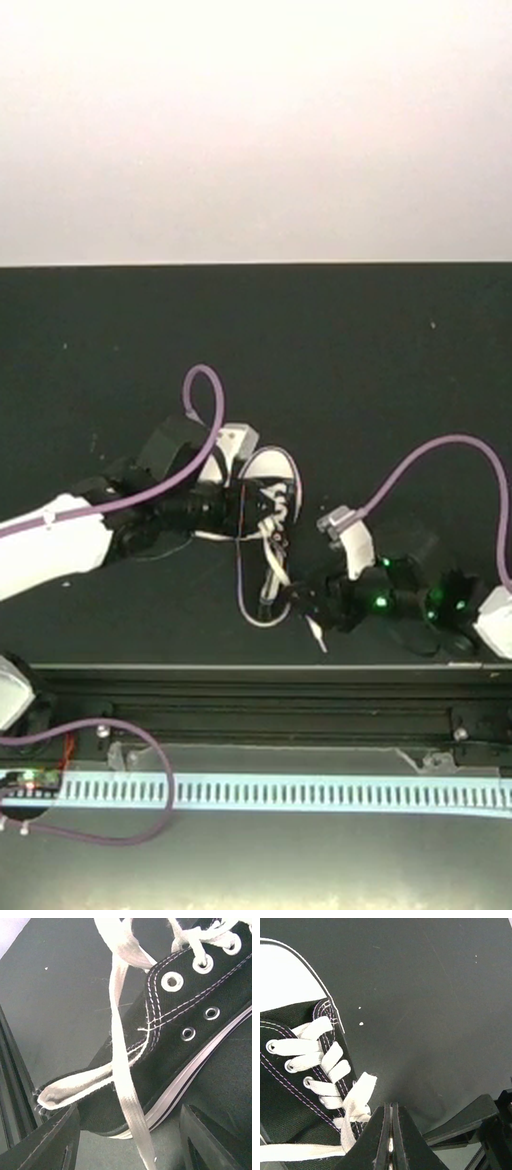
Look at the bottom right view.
> Please tell me whether the spot at pixel (502, 938) or the sneaker located at (268, 1091) is farther from the camera.
spot at pixel (502, 938)
> Distance of the spot at pixel (333, 1036) from camera < 0.07 metres?
no
> Estimate the camera's range to the spot at pixel (271, 1043). Answer in metres. Leave out the unit.
0.132
> How far from the camera would you say the spot at pixel (376, 1013) is in metres? Leave out the unit.
0.228
> the depth at the spot at pixel (337, 1158) in metres? Leave out the unit.
0.143
> the depth at the spot at pixel (432, 1121) in metres? Leave out the unit.
0.248
> Find the distance between the spot at pixel (356, 1008) and the camera. Answer in metres. Leave out the unit.
0.216
> Between the sneaker located at (268, 1091) and the spot at pixel (337, 1158), what's the distance in metres? Leave out the unit.
0.066
